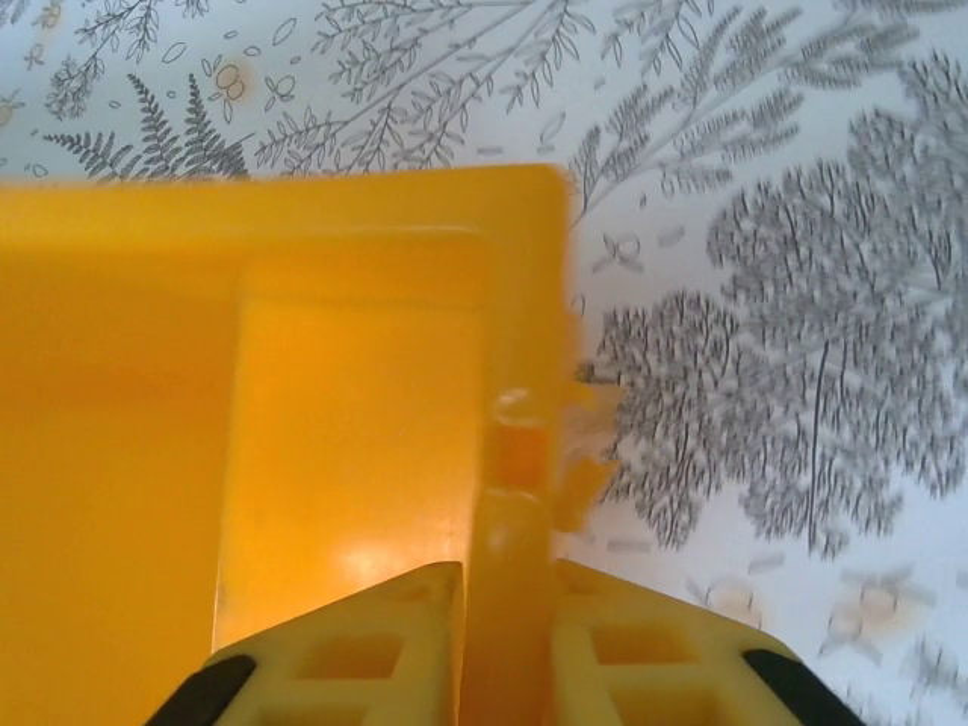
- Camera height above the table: 151 millimetres.
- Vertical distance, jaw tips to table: 59 millimetres.
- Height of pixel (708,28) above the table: 0 millimetres.
